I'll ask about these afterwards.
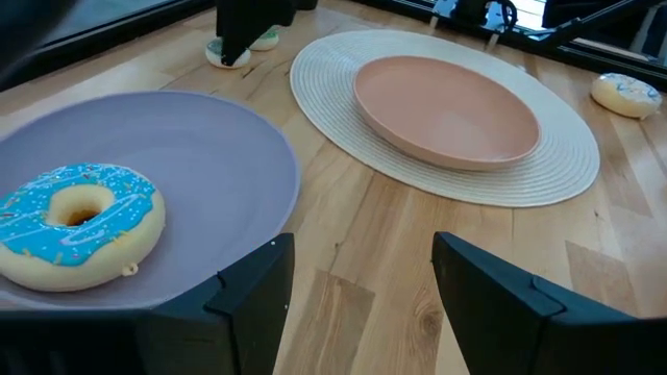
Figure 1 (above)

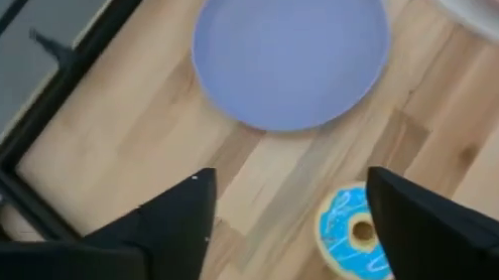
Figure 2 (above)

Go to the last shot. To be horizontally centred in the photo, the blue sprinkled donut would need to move left.
